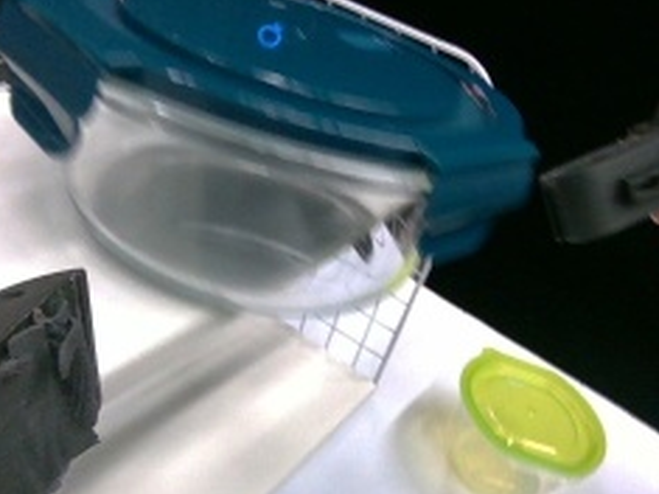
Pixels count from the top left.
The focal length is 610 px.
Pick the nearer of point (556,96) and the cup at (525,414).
the cup at (525,414)
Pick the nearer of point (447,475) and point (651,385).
point (447,475)
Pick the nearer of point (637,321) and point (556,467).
point (556,467)
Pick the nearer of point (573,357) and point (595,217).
point (595,217)
